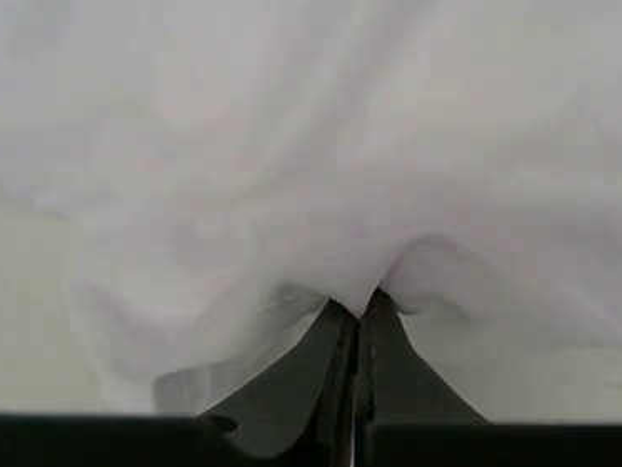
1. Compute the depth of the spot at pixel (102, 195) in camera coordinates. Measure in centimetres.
22.3 cm
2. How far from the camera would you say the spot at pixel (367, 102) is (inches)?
7.9 in
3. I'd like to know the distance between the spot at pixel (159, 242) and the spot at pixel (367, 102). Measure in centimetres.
8.2 cm
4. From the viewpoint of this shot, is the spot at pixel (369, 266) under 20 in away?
yes
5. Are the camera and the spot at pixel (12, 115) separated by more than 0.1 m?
yes
